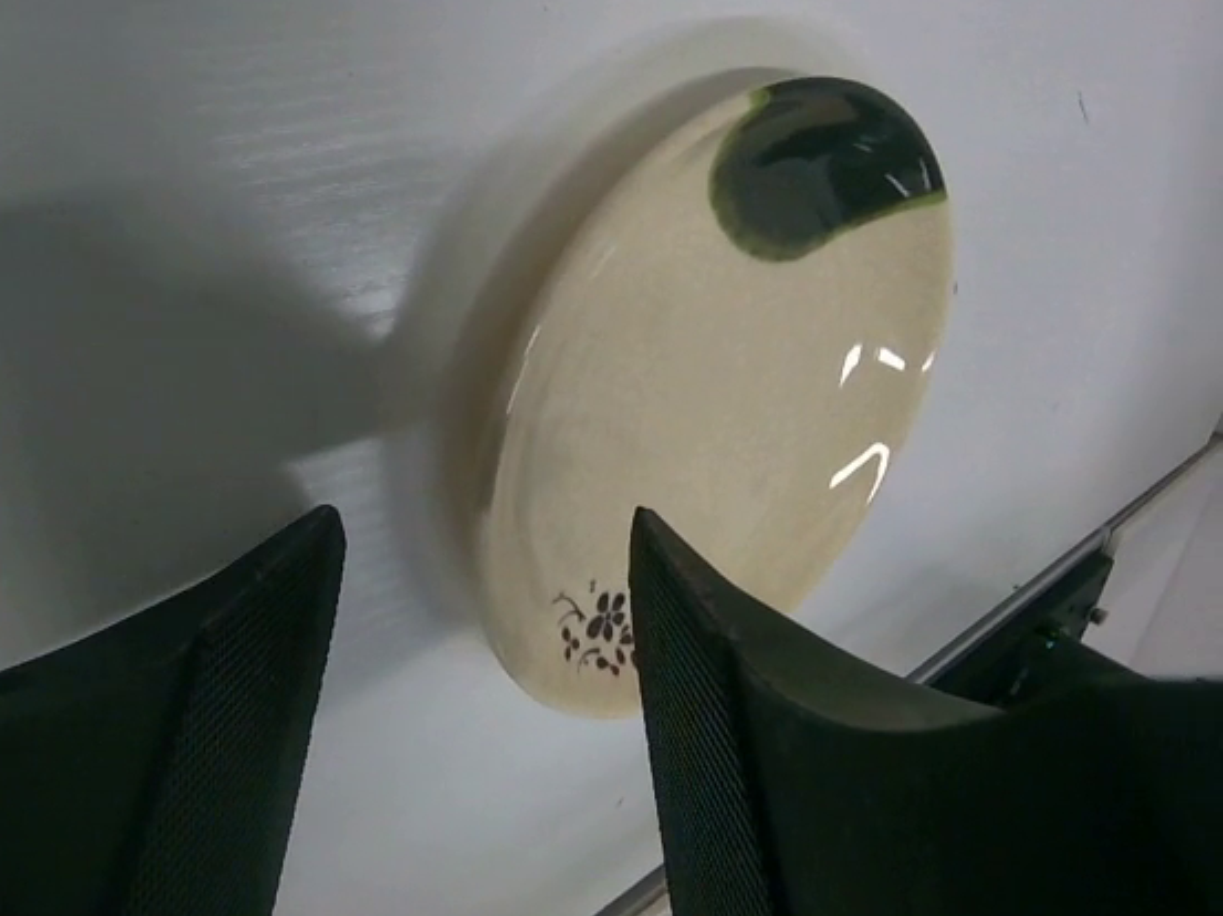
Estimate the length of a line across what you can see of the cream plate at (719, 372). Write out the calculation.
True size ≈ 14.9 cm
Opposite edges: (554, 704), (862, 87)
Apparent size = √((862 - 554)² + (704 - 87)²) = 690 px
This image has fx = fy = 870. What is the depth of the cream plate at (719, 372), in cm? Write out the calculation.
Distance from the camera = focal length · true size / apparent size = 870 · 14.9 / 690 = 18.8 cm
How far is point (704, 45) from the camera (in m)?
0.16
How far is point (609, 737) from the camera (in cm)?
24.5
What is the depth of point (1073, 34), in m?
0.25
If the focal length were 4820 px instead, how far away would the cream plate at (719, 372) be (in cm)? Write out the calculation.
Distance from the camera = focal length · true size / apparent size = 4820 · 14.9 / 690 = 104.1 cm
